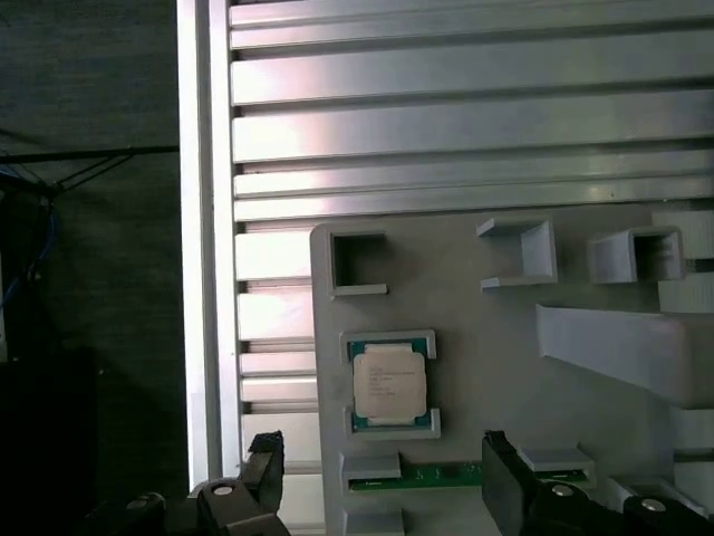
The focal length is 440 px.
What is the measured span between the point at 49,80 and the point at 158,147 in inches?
16.85

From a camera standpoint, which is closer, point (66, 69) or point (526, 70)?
point (526, 70)

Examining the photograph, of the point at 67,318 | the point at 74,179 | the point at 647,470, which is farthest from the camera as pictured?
the point at 67,318

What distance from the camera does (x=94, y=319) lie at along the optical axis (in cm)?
116.5

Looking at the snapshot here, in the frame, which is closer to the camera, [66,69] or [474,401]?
[474,401]

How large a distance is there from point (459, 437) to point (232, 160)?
23.4cm

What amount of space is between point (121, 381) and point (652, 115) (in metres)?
1.242

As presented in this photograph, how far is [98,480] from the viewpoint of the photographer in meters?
1.137

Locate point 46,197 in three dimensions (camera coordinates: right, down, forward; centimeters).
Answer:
(-75.0, -18.3, 106.4)

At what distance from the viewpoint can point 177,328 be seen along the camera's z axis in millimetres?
1152

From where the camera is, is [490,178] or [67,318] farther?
[67,318]

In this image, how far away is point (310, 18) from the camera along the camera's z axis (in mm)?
302

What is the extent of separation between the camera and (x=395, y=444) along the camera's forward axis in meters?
0.278

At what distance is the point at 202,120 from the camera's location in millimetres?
303

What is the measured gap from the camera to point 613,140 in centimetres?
28.6

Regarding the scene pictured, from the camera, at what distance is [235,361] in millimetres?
293

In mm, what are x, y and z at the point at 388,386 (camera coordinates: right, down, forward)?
(20, 68, 265)

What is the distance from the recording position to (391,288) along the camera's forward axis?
11.16 inches

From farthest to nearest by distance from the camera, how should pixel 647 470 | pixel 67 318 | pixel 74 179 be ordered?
pixel 67 318, pixel 74 179, pixel 647 470

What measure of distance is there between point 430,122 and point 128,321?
1.104 m

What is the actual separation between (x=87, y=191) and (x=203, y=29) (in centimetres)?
108.3

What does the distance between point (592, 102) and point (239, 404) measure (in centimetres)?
30.7

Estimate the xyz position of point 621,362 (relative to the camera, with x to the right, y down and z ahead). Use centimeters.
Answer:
(11.4, 3.8, 18.7)
